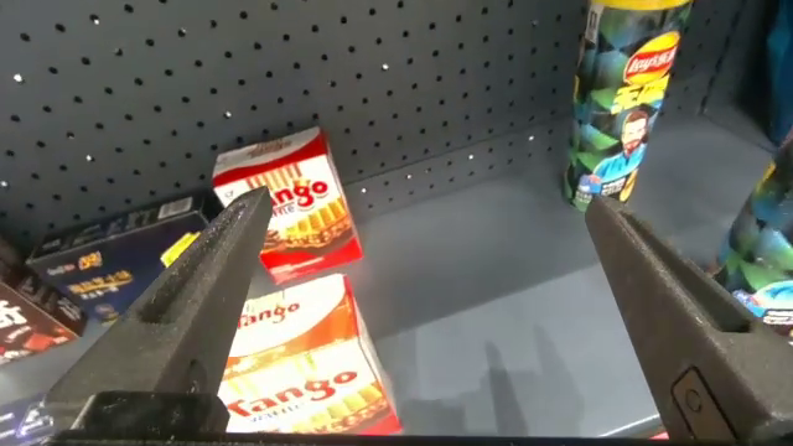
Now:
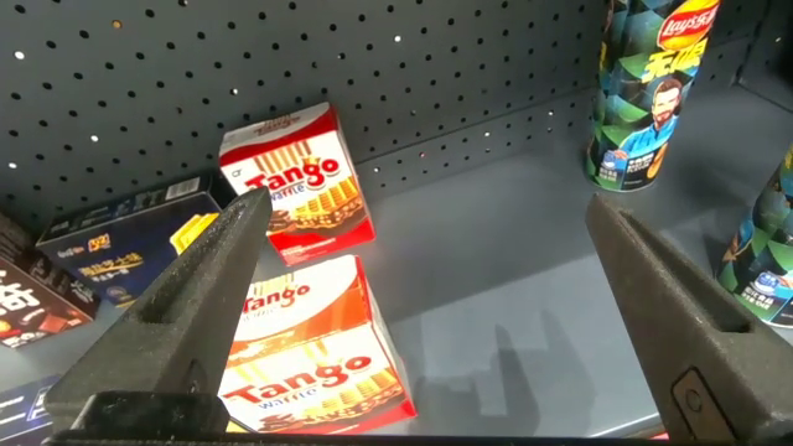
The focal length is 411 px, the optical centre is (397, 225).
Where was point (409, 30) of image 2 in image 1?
[396, 61]
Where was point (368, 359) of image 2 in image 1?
[355, 374]
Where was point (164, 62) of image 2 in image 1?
[161, 88]
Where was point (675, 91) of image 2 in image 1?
[643, 121]
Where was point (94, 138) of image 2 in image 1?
[89, 158]
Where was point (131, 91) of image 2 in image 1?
[128, 114]
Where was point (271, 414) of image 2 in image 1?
[261, 428]
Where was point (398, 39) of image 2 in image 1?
[385, 67]
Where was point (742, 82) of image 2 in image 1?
[706, 112]
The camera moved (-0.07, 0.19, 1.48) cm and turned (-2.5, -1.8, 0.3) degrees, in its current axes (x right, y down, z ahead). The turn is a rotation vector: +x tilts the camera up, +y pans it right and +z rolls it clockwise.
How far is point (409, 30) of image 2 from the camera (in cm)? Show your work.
Same point in image 1: (396, 61)
Lens distortion: small
Without the rotation = (396, 61) rotated by (2.5, 1.8, -0.3) degrees = (408, 40)
Disparity in y = 40 - 30 = 10 px
Pixels from centre = 40 - 225 = -185 px
Depth = (focal length * move down - pixels from centre * move ahead) / disparity = (411 * 0.19 - (-185) * 1.48) / 10 = (78.09 - (-273.8)) / 10 = 351.89 / 10 = 35.2 cm
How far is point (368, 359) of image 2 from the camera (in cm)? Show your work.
Same point in image 1: (355, 374)
Lens distortion: small
Without the rotation = (355, 374) rotated by (2.5, 1.8, -0.3) degrees = (369, 354)
Disparity in y = 354 - 359 = -5 px, too small to triangulate
Estimated depth ≈ 21.7 cm
